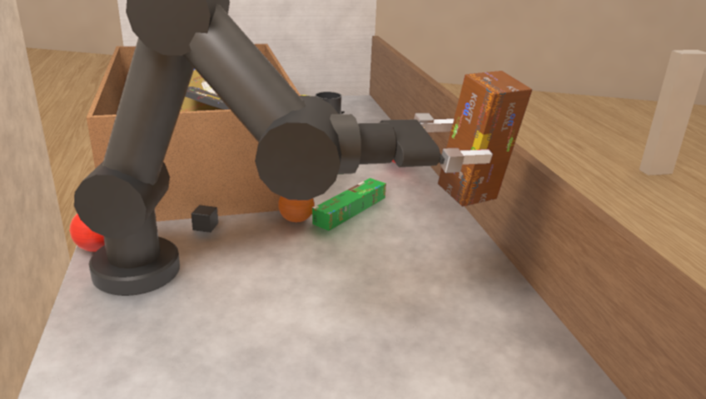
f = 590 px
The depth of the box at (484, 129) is 32.2 inches.
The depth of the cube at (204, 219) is 43.9 inches.
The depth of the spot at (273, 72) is 30.6 inches.
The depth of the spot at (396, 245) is 43.7 inches.
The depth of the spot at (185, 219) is 46.2 inches.
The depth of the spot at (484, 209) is 45.9 inches.
